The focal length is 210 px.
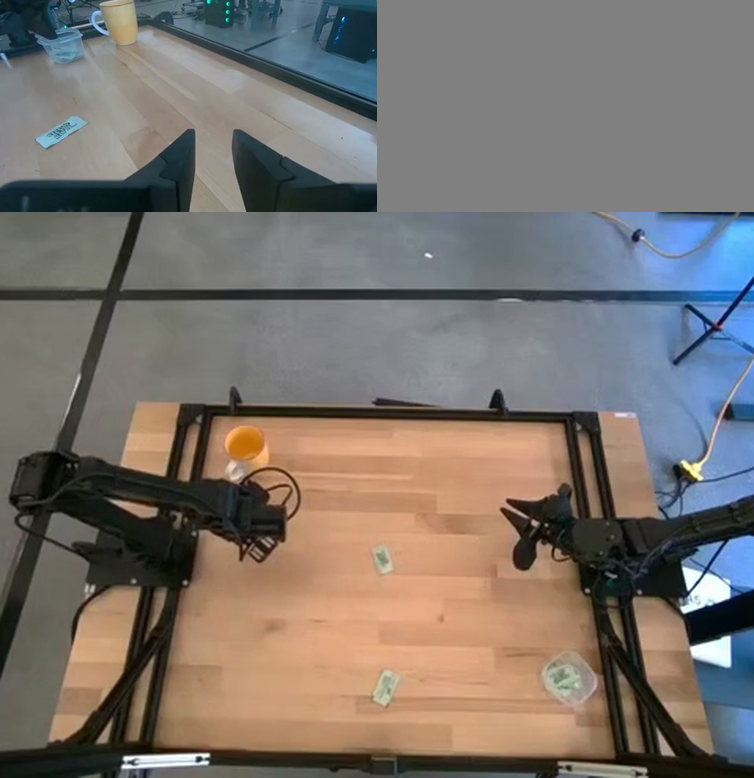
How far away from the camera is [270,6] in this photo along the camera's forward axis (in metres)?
3.28

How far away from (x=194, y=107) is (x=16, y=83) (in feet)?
1.27

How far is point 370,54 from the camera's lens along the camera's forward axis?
2.25m

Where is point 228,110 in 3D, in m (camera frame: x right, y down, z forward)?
(0.062, 0.007, 0.321)

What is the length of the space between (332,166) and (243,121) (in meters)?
0.12

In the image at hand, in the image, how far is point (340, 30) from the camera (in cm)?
244.5

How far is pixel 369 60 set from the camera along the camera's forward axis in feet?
7.58

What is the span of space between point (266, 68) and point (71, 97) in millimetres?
371

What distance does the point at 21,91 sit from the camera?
1.350 ft

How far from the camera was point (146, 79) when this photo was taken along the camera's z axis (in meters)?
0.42

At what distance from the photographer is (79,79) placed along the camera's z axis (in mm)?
436

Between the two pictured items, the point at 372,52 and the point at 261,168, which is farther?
the point at 372,52

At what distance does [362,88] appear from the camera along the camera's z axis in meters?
1.89

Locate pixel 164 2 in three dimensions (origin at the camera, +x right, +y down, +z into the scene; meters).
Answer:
(-0.486, -2.058, 4.171)

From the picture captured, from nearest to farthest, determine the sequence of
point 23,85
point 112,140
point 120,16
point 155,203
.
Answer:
1. point 155,203
2. point 112,140
3. point 23,85
4. point 120,16

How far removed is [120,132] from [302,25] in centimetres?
373.1

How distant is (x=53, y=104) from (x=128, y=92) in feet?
0.42

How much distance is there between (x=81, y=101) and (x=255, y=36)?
121.86 inches

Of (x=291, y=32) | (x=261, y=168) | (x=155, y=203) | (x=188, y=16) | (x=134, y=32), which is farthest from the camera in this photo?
(x=188, y=16)

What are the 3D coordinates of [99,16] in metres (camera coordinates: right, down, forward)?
(-0.235, -0.234, 0.554)

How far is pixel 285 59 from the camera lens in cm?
246.6

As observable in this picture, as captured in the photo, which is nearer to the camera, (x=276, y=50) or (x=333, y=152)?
(x=333, y=152)

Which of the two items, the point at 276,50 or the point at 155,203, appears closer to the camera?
the point at 155,203
